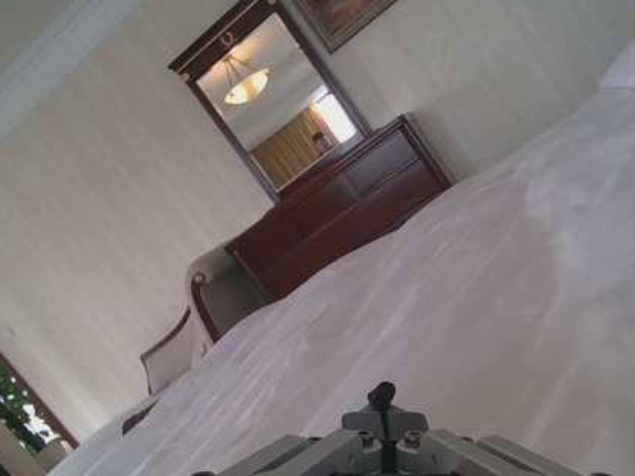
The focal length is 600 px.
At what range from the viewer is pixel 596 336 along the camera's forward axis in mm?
361

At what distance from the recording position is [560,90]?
3.123 meters

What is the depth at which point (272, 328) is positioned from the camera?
1.181m

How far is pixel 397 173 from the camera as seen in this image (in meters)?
2.948

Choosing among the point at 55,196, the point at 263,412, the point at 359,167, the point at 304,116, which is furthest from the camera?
the point at 55,196

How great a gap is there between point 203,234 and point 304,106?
3.310 ft

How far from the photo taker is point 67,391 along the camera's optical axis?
13.885ft

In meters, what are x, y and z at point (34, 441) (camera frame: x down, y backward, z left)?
(1.821, -5.316, 2.519)

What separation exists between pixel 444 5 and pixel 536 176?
2608 millimetres

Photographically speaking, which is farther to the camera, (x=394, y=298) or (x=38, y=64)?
(x=38, y=64)

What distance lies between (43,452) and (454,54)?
4.712m

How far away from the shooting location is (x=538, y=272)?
0.509 m

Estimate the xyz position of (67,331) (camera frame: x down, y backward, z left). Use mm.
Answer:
(646, -4126, 1697)

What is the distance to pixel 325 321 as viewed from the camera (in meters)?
0.909

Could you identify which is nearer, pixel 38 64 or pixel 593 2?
pixel 593 2

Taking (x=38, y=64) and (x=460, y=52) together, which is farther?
(x=38, y=64)

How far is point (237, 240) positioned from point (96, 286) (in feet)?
4.337

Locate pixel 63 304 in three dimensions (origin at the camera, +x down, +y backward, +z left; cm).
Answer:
(45.4, -409.1, 170.6)

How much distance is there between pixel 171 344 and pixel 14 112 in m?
1.720

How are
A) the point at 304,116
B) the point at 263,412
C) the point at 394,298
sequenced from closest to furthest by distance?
the point at 263,412 → the point at 394,298 → the point at 304,116

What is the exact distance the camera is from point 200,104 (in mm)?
3571

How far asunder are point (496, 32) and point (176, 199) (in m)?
2.070

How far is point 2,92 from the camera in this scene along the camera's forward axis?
373.1 centimetres
